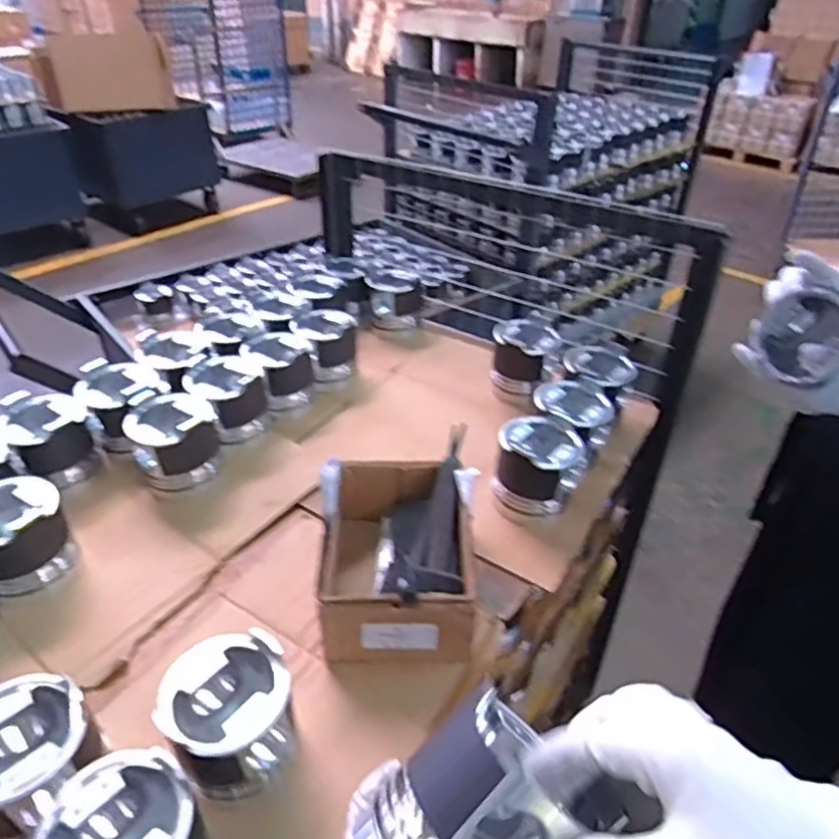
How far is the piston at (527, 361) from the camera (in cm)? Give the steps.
Edge pixels: (522, 318), (522, 403)
True size ≈ 13.2 cm
Size in the image = 403 - 318 = 85 px
Focal length ≈ 640 px
Depth = focal length × true size / size in the image = 640 × 13.2 / 85 = 99.4 cm
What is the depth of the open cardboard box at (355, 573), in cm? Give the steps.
Edge pixels: (396, 462), (396, 661)
True size ≈ 20.6 cm
Size in the image = 661 - 462 = 199 px
Depth = focal length × true size / size in the image = 640 × 20.6 / 199 = 66.3 cm
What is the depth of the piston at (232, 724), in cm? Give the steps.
Edge pixels: (226, 633), (225, 800)
True size ≈ 13.8 cm
Size in the image = √((226 - 225)² + (800 - 633)²) = 167 px
Depth = focal length × true size / size in the image = 640 × 13.8 / 167 = 52.9 cm
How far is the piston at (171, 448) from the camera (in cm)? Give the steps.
Edge pixels: (171, 392), (171, 492)
True size ≈ 12.5 cm
Size in the image = 492 - 392 = 100 px
Depth = focal length × true size / size in the image = 640 × 12.5 / 100 = 80.0 cm
